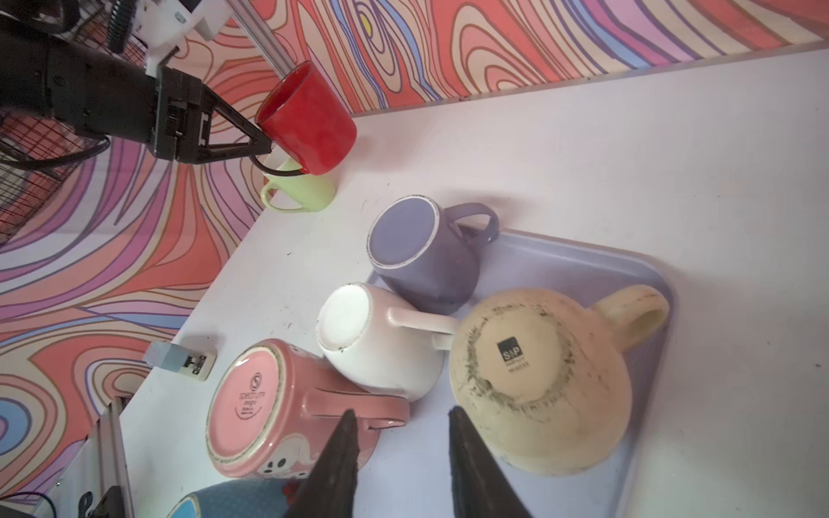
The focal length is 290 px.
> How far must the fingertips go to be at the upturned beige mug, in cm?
8.8
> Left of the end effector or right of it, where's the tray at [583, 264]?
right
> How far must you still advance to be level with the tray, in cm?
15.5
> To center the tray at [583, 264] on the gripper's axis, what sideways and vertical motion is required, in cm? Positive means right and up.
[16.1, -2.8]
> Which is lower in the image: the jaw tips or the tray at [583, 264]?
the jaw tips
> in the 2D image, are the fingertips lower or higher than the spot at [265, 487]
higher
